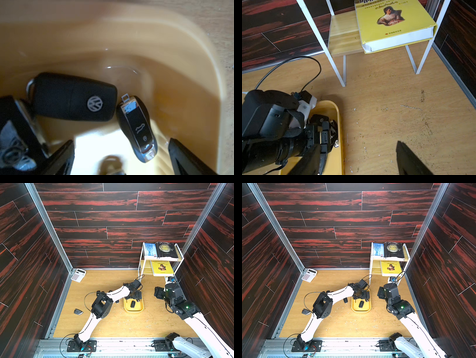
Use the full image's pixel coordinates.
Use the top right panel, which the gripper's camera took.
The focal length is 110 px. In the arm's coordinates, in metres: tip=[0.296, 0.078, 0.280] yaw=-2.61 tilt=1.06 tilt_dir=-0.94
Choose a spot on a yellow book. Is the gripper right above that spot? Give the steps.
Yellow book: pixel (393, 16)
Spot straight below the gripper: (373, 160)
Offset right in the image ~ 0.085 m
Offset up in the image ~ 0.293 m
Image right, in the arm's axes = (cos(yaw), sin(yaw)) = (cos(-2.61), sin(-2.61)) = (-0.862, -0.507)
Image up, in the arm's axes = (-sin(yaw), cos(yaw)) = (0.507, -0.862)
Move = offset right * image right + offset up * image up = 0.085 * (-0.862, -0.507) + 0.293 * (0.507, -0.862) = (0.075, -0.296) m
Target = tip + move = (0.296, 0.078) + (0.075, -0.296) = (0.371, -0.218) m
Length of the move = sqrt(0.075**2 + (-0.296)**2) = 0.305 m
Lined up (within 0.02 m)? 0.305 >= 0.02, so no
